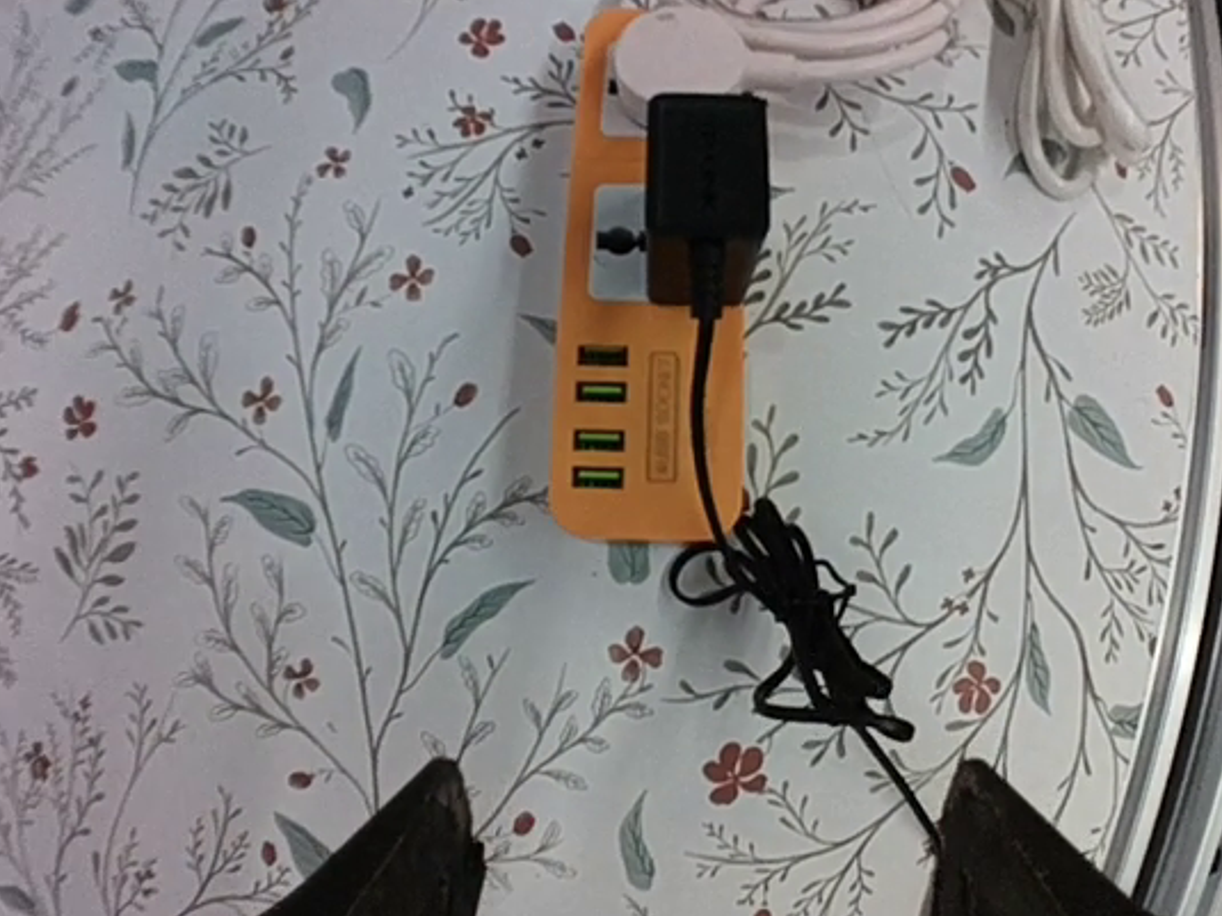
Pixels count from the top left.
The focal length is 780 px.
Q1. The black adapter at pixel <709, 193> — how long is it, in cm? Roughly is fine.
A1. 5 centimetres

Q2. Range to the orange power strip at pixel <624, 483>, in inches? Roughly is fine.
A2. 8 inches

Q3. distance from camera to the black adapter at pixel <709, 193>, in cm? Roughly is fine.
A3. 16 centimetres

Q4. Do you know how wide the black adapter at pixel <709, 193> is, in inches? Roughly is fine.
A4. 1 inch

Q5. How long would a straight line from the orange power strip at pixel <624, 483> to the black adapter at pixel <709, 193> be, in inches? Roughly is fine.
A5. 3 inches

